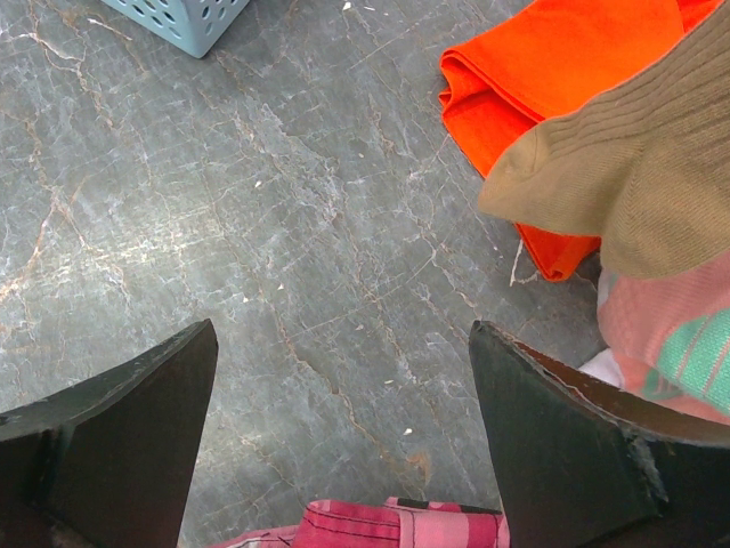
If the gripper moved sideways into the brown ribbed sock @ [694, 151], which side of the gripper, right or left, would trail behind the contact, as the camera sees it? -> left
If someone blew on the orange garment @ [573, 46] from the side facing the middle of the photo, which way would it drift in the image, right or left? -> right
